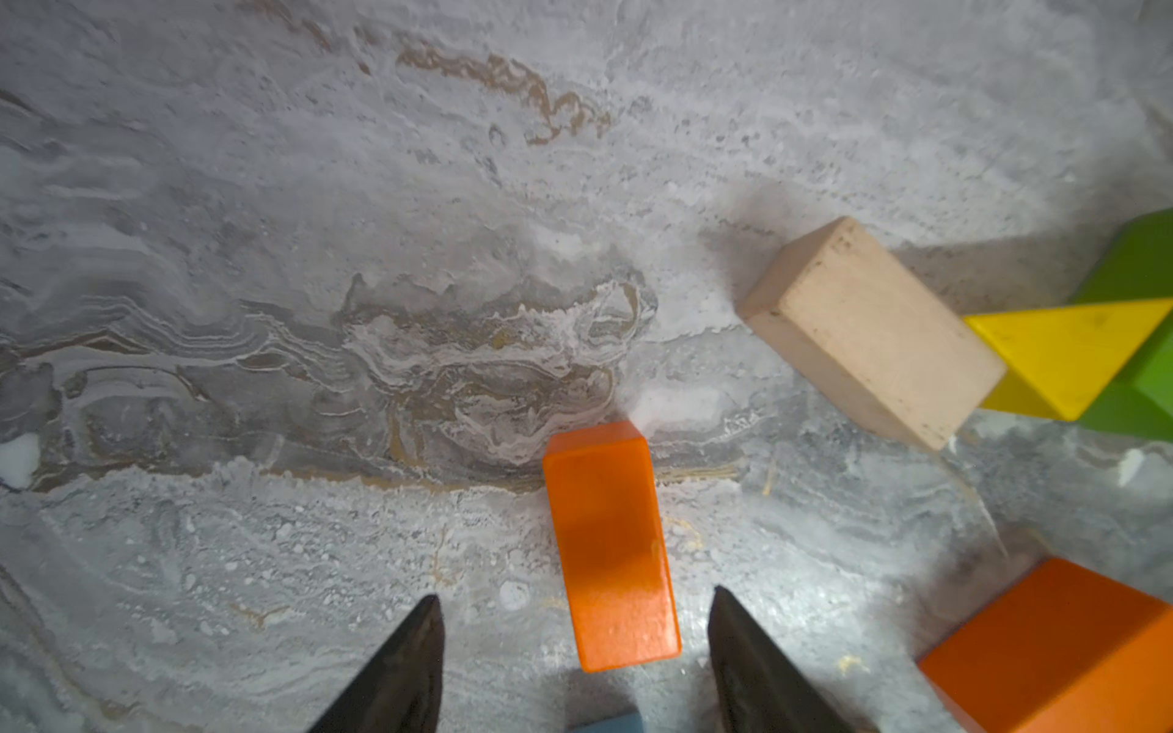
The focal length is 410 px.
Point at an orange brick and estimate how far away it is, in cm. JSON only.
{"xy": [596, 464], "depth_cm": 11.0}
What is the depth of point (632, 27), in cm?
12.9
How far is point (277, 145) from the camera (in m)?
0.131
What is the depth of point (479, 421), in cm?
13.7
